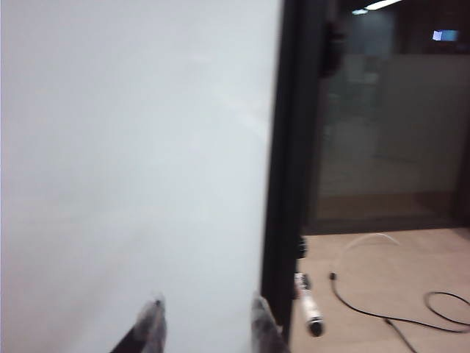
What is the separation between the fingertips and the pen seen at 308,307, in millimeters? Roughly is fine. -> Approximately 279 millimeters.
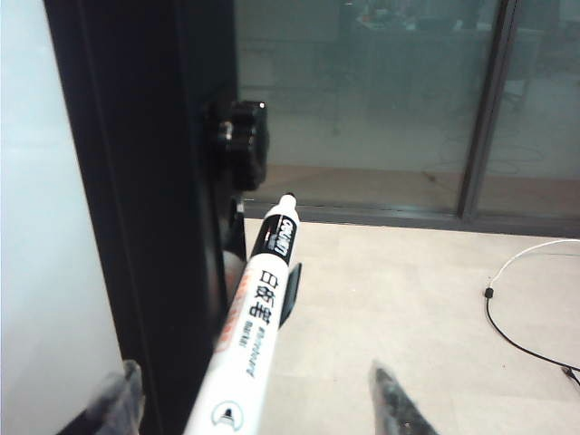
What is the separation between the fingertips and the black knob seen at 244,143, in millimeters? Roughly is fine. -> Approximately 53 millimeters.
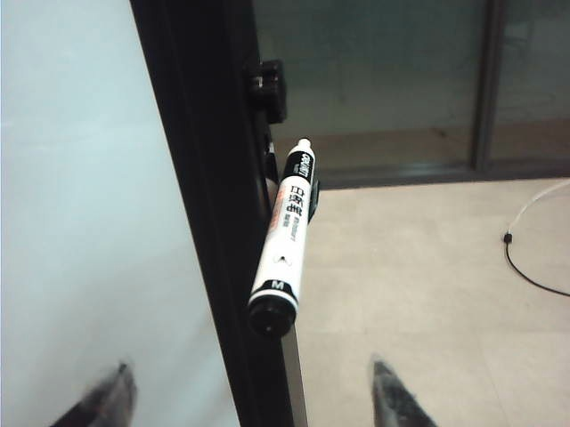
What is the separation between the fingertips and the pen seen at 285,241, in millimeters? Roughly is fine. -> Approximately 52 millimeters.
